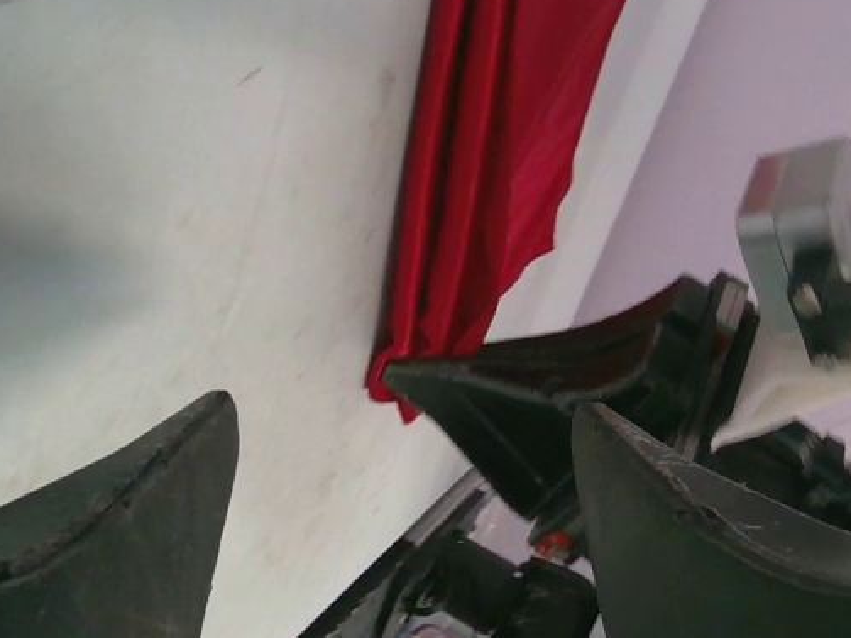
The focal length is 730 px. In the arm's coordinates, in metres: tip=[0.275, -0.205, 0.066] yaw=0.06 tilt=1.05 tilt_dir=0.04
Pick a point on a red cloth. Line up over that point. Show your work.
Red cloth: at (545, 22)
Going straight down, the gripper lands at: (180, 306)
Gap right in the picture ≈ 0.196 m
Gap up in the picture ≈ -0.022 m, ignoring height (the point only appears above the landing spot because of the viewpoint)
Picture right, in the arm's axes = (cos(yaw), sin(yaw)) = (cos(0.06), sin(0.06)) = (0.998, 0.060)
Picture up, in the arm's axes = (-sin(yaw), cos(yaw)) = (-0.060, 0.998)
Move = gap right · picture right + gap up · picture up = 0.196 · (0.998, 0.060) + (-0.022) · (-0.060, 0.998) = (0.197, -0.010) m
Target = tip + move = (0.275, -0.205) + (0.197, -0.010) = (0.472, -0.215) m
Length of the move = √(0.197² + (-0.010)²) = 0.197 m
Lined up before the move (within 0.02 m)? 0.197 ≥ 0.02, so no
